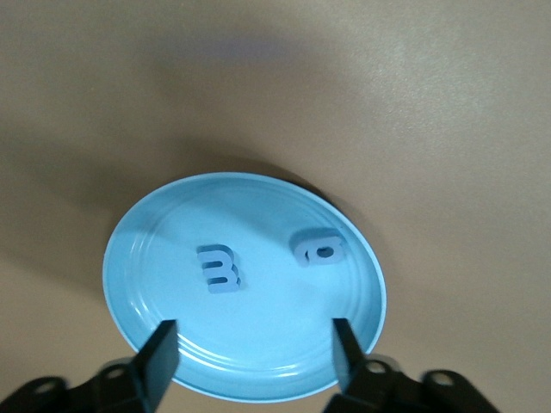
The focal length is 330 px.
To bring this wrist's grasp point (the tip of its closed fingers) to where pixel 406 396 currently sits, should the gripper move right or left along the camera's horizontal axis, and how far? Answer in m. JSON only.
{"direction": "right", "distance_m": 0.051}

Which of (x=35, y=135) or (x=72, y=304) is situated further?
(x=72, y=304)

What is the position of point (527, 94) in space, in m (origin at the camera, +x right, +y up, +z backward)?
(0.136, 0.062, -0.179)

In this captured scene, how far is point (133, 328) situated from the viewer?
0.835ft

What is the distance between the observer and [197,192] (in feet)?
0.700

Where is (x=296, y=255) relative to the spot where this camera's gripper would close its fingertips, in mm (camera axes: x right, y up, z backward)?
(24, 27, -65)

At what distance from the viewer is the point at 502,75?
17.7 cm

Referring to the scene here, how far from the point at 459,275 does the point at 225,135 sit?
184 mm

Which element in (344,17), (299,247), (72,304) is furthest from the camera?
(72,304)

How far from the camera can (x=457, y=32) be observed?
6.71 inches

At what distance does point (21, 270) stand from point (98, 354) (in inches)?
3.86

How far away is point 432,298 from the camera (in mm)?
239

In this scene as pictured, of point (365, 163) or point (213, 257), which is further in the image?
point (213, 257)

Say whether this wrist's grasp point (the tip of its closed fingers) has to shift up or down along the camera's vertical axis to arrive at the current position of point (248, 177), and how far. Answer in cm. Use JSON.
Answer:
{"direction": "up", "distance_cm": 7.7}

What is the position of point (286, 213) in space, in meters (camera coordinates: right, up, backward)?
(0.006, -0.004, -0.218)

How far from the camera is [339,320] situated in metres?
0.146

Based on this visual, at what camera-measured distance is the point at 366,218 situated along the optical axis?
8.61 inches

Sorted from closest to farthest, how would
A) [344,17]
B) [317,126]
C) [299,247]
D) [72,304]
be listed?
[344,17] → [317,126] → [299,247] → [72,304]

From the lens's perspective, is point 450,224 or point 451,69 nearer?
point 451,69

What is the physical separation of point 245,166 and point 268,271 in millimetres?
78

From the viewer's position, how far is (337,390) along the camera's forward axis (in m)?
0.285

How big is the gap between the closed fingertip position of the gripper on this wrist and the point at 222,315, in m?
0.102

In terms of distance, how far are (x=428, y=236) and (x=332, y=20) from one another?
0.474 ft

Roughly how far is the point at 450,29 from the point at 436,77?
23 mm

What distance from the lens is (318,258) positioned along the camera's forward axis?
22.6cm

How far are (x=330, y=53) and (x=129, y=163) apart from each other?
0.142 meters

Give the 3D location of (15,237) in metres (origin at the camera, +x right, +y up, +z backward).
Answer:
(-0.200, -0.022, -0.252)
